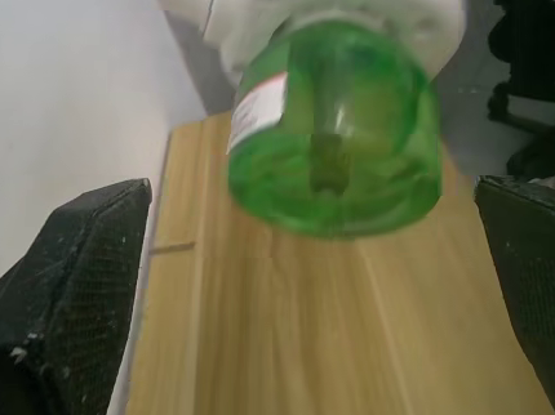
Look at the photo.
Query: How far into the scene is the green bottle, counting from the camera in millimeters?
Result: 95 millimetres
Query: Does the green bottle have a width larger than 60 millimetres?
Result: No
